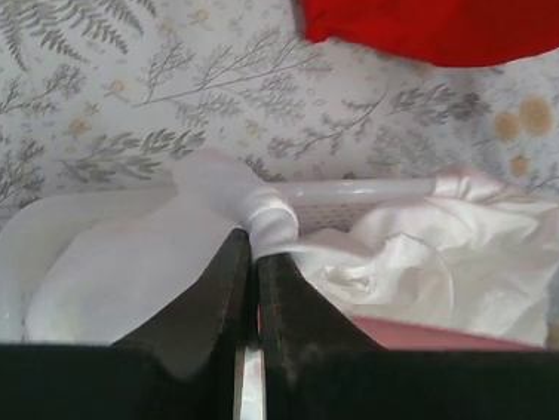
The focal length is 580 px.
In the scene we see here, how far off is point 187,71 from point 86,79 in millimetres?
75

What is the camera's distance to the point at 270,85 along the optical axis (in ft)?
1.512

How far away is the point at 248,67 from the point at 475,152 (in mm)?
228

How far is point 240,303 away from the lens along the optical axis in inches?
4.07

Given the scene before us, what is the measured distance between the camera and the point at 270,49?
0.462m

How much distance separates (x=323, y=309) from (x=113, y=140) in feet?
1.149

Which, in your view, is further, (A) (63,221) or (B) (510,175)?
(B) (510,175)

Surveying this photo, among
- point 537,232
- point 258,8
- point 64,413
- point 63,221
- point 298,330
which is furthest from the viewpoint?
point 258,8

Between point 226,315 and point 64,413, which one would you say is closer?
point 64,413

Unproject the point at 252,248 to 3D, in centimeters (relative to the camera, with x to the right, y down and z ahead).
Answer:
(-0.6, 0.9, 13.2)

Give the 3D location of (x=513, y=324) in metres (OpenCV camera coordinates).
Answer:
(0.153, 0.074, 0.386)

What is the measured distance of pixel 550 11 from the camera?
40.7cm

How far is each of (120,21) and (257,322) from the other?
0.354 meters

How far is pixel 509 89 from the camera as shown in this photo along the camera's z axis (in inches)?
21.71

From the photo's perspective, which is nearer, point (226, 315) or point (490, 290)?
point (226, 315)

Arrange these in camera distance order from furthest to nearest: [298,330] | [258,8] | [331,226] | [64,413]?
[258,8], [331,226], [298,330], [64,413]

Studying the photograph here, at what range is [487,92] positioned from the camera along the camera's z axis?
0.541 m

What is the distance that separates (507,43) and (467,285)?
19.1 cm

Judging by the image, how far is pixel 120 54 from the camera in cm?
41.8

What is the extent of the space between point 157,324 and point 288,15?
42.2 cm

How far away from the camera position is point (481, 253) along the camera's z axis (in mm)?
395

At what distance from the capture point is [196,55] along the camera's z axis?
0.439 metres

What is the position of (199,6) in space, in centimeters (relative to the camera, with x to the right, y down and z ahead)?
(-6.3, -16.0, 44.1)
